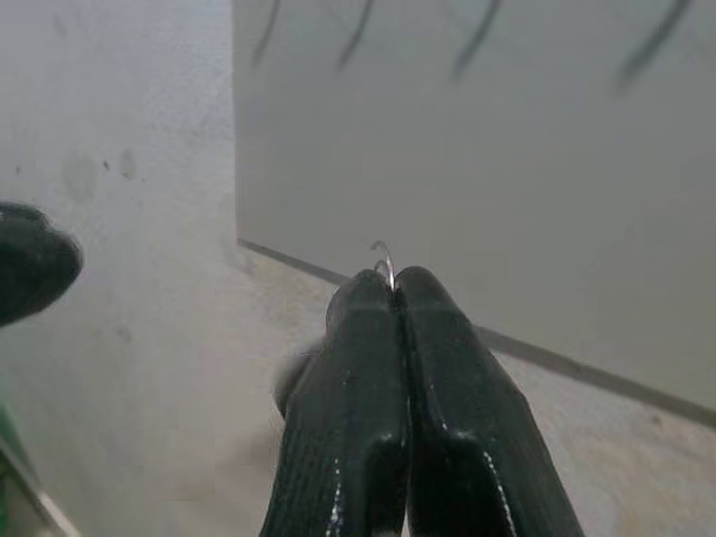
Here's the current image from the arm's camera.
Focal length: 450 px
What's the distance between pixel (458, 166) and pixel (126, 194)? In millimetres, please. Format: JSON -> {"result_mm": 308}
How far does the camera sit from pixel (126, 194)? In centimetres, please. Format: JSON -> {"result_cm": 38.5}
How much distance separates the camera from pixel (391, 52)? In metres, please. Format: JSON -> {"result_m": 0.201}
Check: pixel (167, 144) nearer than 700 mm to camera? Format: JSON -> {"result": true}
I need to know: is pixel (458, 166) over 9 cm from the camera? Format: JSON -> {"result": true}
